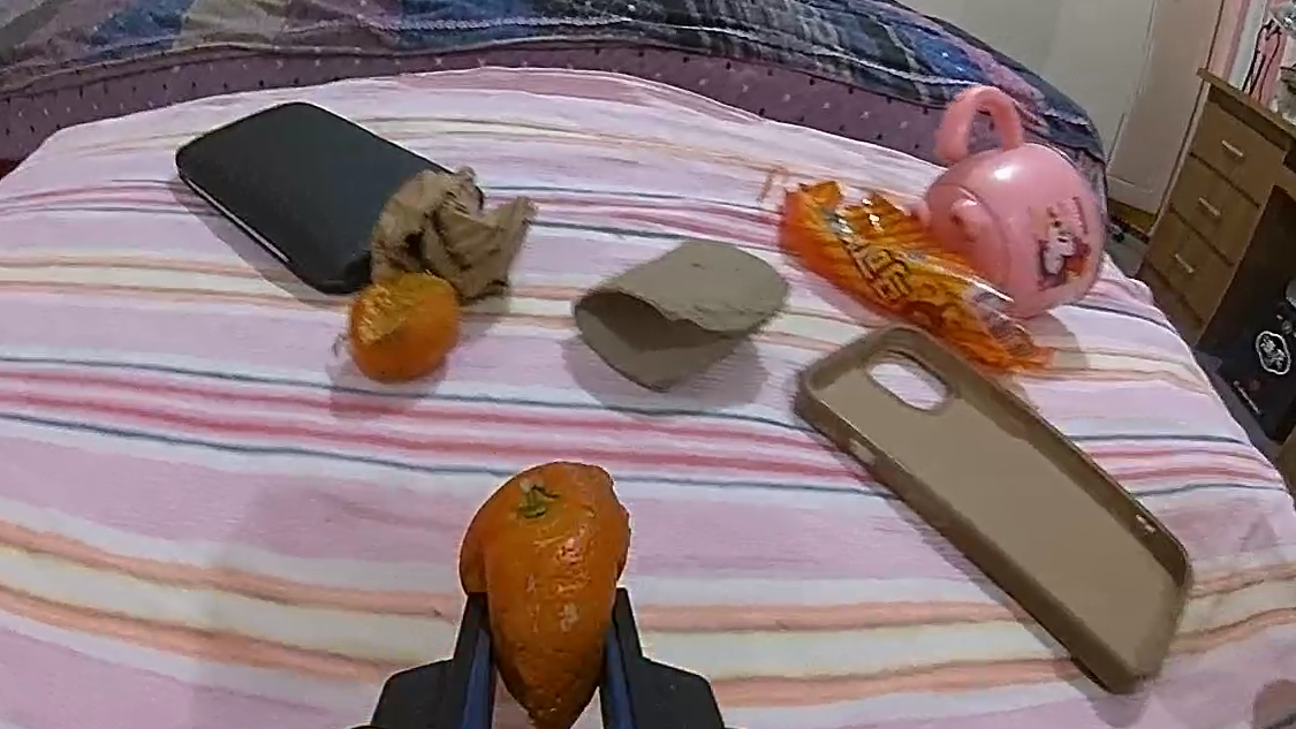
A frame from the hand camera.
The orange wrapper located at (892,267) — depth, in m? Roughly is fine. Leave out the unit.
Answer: 0.24
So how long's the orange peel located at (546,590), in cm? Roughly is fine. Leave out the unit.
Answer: 4
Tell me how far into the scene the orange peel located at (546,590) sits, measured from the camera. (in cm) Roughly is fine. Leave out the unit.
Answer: 11
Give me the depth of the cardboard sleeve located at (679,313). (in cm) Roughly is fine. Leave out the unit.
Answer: 20
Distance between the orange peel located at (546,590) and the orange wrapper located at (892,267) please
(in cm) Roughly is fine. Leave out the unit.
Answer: 21
